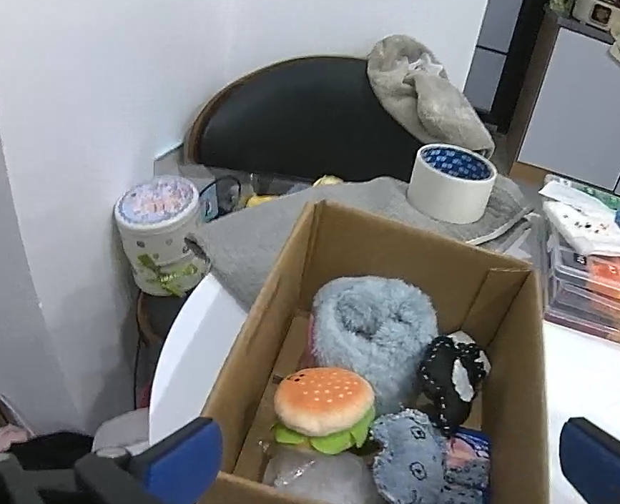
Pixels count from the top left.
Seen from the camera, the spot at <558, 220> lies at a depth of 0.446 m.
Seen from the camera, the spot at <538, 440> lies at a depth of 0.225 m.
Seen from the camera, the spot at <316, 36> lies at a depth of 0.960 m.
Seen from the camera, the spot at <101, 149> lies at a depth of 0.704 m.
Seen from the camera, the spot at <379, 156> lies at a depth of 0.918 m.
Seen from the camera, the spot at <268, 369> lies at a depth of 0.328 m.
